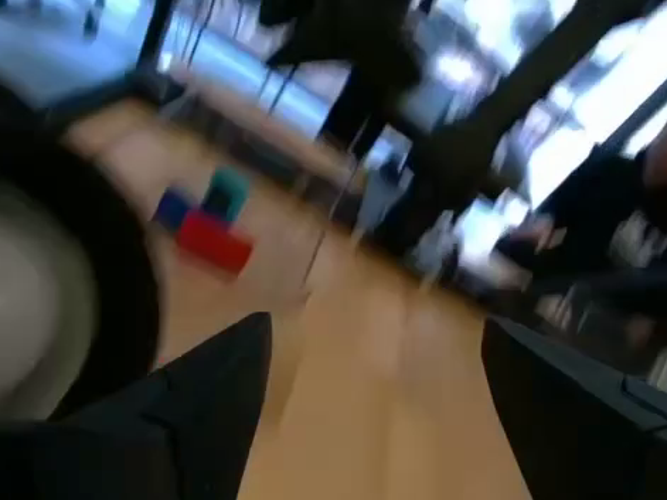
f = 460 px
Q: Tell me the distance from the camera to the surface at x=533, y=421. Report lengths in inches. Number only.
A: 3
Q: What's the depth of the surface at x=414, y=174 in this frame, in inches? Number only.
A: 21
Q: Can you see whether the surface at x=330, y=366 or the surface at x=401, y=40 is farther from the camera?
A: surface at x=330, y=366
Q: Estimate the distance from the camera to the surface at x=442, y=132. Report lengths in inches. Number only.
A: 20
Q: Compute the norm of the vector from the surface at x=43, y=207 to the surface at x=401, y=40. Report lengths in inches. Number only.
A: 8
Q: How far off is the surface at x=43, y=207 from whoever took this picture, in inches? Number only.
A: 6
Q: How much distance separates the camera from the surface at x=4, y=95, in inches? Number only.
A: 15
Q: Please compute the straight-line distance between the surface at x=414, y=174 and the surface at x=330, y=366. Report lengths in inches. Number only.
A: 10
